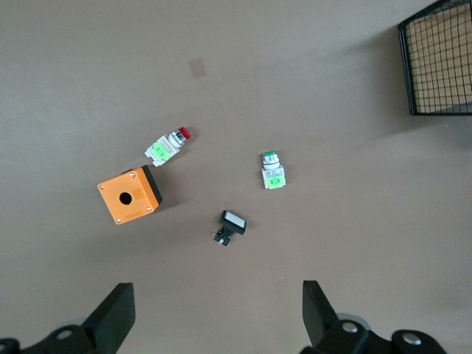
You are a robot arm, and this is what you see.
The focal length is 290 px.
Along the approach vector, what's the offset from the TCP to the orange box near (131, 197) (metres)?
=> 0.318 m forward.
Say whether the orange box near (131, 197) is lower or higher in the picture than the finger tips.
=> In the picture, the orange box near (131, 197) appears higher than the finger tips.
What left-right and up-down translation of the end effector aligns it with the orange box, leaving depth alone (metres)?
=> Jog 0.170 m left and 0.006 m up.
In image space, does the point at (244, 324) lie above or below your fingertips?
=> In the frame, the point at (244, 324) is below the fingertips.
